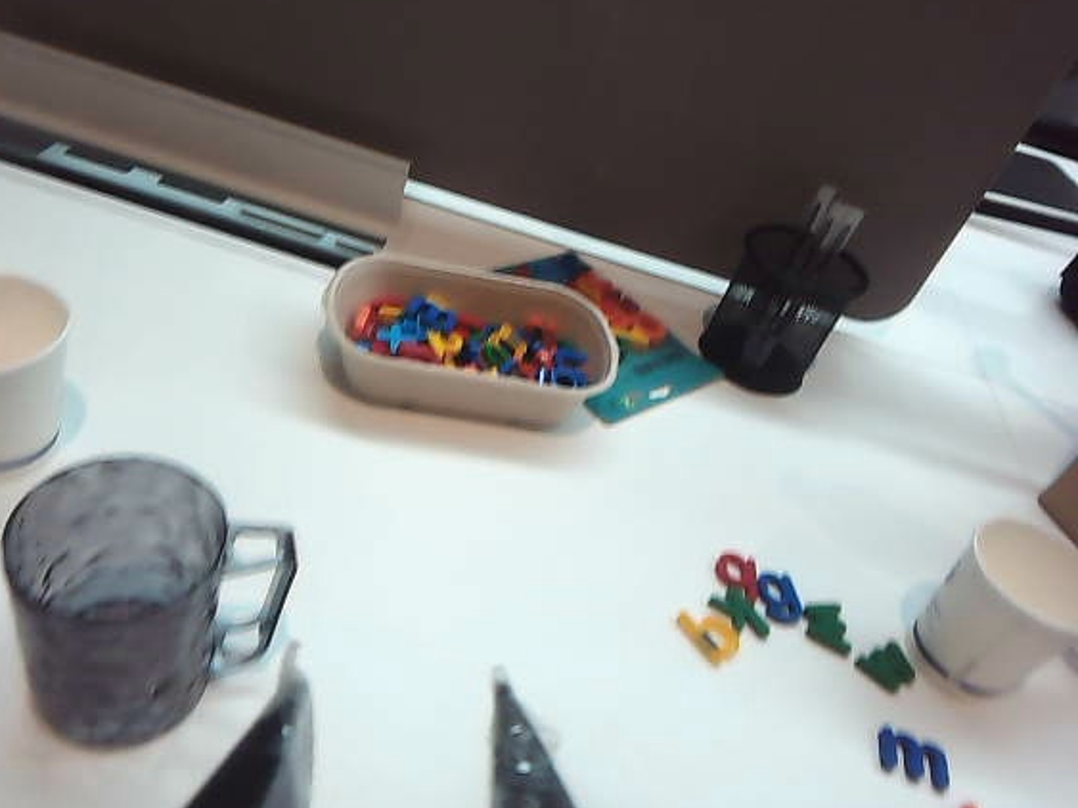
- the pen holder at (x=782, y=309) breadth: 3.0 in.
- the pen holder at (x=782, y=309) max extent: 4.5 in.
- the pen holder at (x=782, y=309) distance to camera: 24.3 in.
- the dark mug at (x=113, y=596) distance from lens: 15.4 in.
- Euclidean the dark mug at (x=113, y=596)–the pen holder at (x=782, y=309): 18.2 in.
